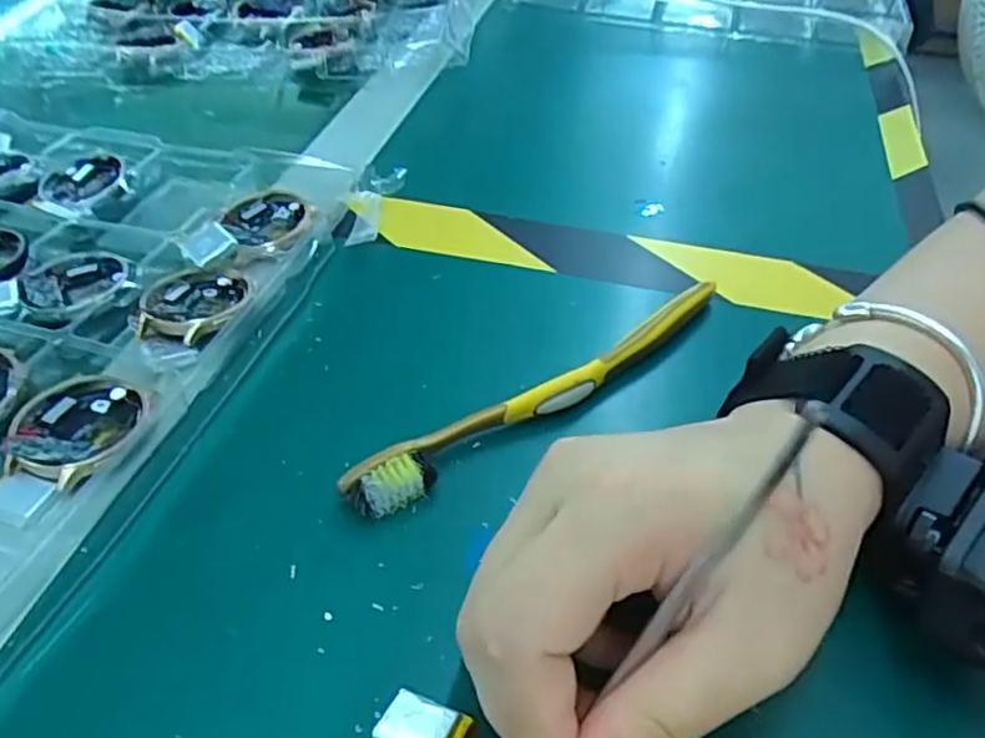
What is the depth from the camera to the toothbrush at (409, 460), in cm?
27.6
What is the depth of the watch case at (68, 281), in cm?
32.3
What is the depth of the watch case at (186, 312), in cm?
30.4
